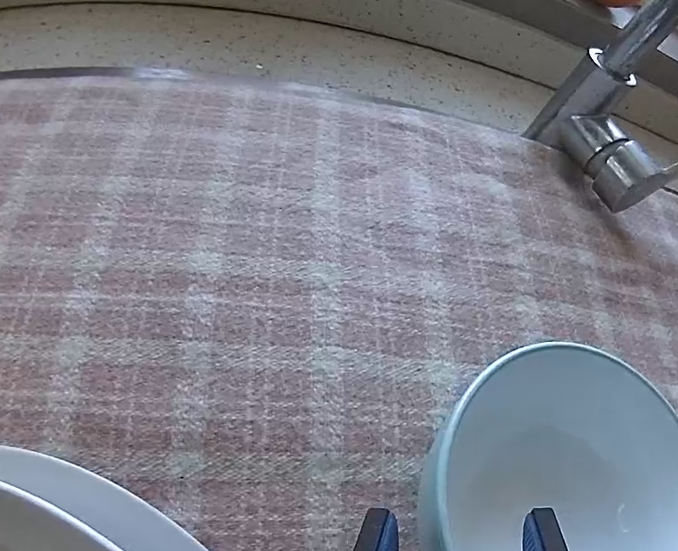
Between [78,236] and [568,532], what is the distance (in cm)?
22.3

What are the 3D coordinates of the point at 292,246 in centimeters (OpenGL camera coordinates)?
(-2.0, 1.3, -22.2)

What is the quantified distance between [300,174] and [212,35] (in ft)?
0.614

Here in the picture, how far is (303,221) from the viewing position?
0.231 metres

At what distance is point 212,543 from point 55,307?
0.344ft

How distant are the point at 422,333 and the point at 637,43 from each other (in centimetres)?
21.3

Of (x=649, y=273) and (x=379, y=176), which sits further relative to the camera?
(x=649, y=273)

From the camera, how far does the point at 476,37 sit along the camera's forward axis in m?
0.405

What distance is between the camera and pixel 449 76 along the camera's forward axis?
0.400 metres

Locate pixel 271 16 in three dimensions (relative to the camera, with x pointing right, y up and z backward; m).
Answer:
(-0.064, 0.209, -0.387)

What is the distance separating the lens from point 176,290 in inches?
7.78

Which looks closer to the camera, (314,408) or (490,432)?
(490,432)

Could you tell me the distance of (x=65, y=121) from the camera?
0.237m

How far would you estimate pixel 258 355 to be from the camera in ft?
0.626

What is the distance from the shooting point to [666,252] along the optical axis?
0.305 meters

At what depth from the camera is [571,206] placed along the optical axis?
0.967 ft

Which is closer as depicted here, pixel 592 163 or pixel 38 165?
pixel 38 165

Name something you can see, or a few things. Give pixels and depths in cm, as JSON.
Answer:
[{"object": "pale blue bowl", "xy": [581, 468], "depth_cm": 16.4}, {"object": "pink plaid cloth", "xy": [172, 265], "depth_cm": 20.3}, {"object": "chrome faucet", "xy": [594, 89], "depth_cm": 28.1}]
